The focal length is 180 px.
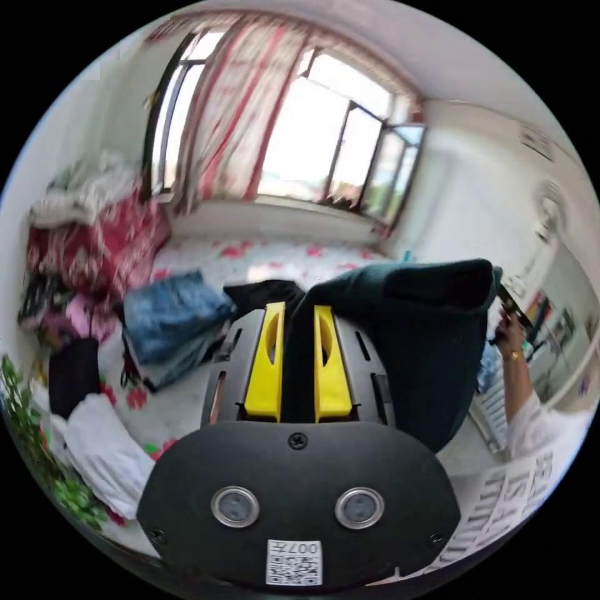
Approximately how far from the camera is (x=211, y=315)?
48.4 centimetres

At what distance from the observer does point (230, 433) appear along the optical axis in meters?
0.047

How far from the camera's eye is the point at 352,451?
44 mm

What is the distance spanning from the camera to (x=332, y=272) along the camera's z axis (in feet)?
5.170

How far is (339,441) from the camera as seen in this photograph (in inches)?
1.84

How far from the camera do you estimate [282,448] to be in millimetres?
45

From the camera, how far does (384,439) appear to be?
0.046 metres
